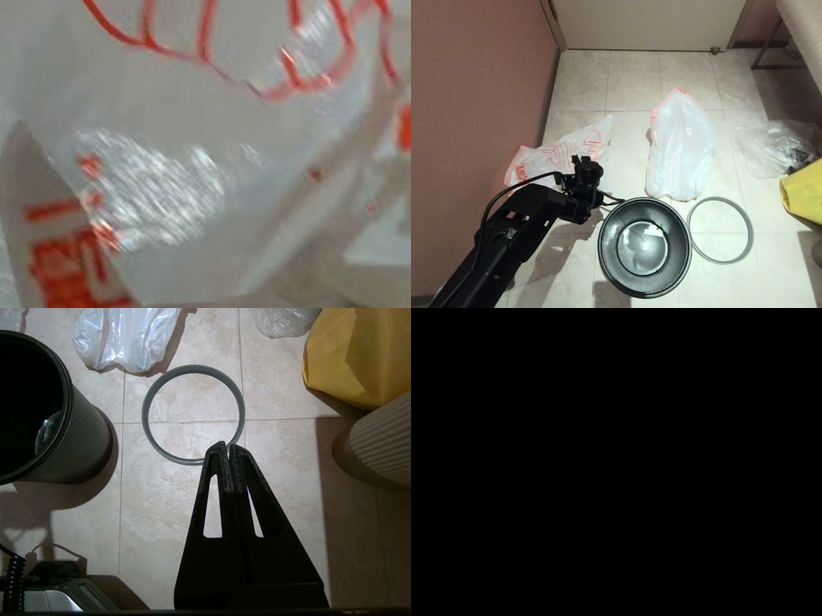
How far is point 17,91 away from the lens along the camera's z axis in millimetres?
180

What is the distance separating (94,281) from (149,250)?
1.7cm

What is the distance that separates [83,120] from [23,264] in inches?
1.65

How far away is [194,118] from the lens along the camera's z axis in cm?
18.2

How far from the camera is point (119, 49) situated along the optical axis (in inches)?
7.53

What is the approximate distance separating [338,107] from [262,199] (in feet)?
0.116

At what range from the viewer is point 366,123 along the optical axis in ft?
0.679

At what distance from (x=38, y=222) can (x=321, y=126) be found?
0.086 m

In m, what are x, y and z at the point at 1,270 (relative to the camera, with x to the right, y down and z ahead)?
(-0.055, 0.031, 0.170)

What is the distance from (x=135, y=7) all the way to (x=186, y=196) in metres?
0.063

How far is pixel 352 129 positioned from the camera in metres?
0.208

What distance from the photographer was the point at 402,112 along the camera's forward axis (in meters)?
0.215

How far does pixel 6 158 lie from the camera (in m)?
0.172

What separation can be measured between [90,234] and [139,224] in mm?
13

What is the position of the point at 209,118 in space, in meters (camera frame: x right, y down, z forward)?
(0.001, -0.010, 0.183)

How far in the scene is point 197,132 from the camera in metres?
0.180

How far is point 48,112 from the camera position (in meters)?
0.177

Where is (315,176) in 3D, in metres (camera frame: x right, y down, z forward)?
(0.034, 0.007, 0.203)
